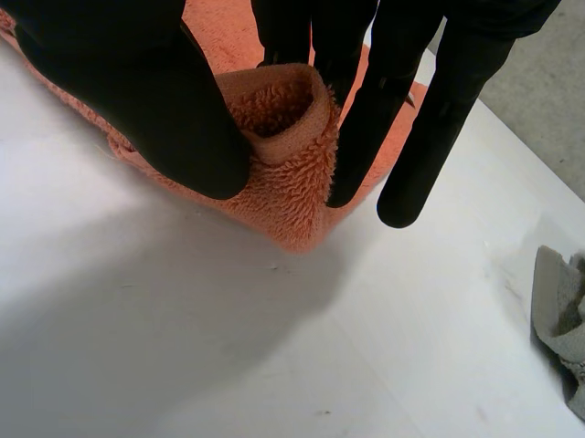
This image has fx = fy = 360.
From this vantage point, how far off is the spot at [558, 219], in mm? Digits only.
413
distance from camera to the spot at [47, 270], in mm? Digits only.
120
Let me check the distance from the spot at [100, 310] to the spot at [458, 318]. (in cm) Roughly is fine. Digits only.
19
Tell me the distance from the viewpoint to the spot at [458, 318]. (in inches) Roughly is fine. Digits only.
8
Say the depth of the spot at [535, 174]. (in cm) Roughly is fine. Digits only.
48
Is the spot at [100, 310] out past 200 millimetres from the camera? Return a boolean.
False
